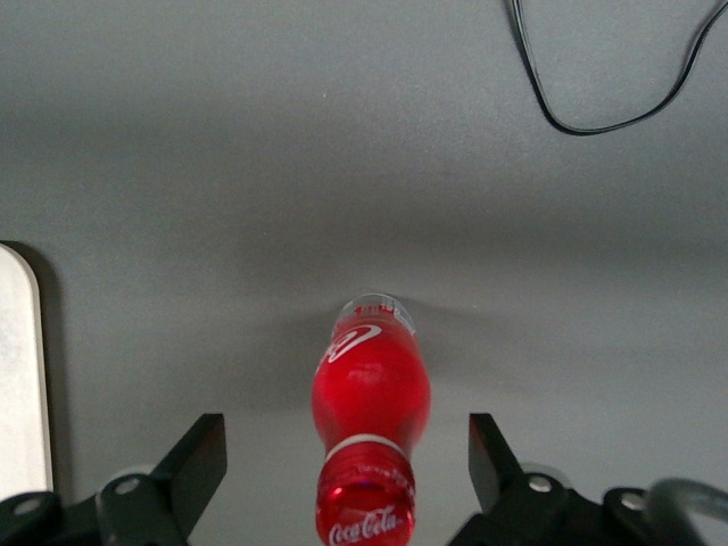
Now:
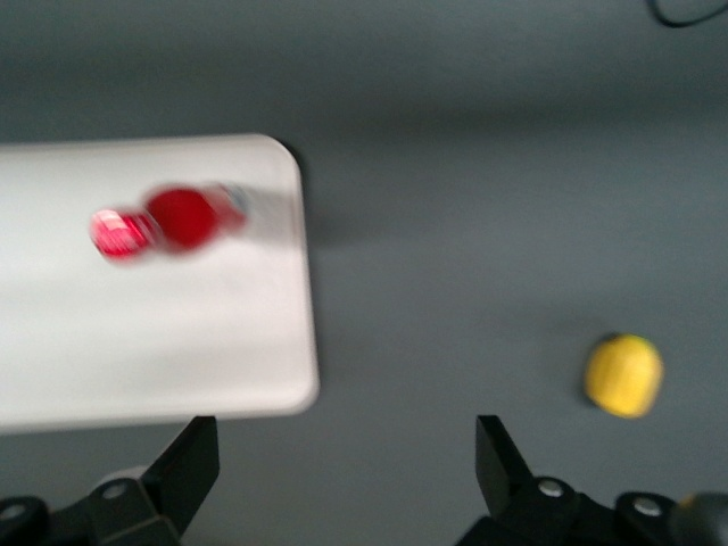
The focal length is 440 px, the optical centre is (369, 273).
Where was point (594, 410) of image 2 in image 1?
out of view
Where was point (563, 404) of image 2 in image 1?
out of view
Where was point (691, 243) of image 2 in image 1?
[601, 433]
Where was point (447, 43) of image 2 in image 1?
[247, 135]
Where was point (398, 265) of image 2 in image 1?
[178, 424]
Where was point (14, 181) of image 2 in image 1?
out of view
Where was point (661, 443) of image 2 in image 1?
out of view
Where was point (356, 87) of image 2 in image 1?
[122, 184]
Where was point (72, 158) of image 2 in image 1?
out of view
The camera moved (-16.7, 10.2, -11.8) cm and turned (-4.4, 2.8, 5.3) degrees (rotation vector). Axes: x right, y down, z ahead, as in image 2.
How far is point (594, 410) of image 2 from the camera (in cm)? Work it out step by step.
In image 1: out of view, so can't triangulate
Depth ~ 46.8 cm
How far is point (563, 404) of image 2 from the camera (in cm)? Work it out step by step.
In image 1: out of view, so can't triangulate
Depth ~ 46.5 cm
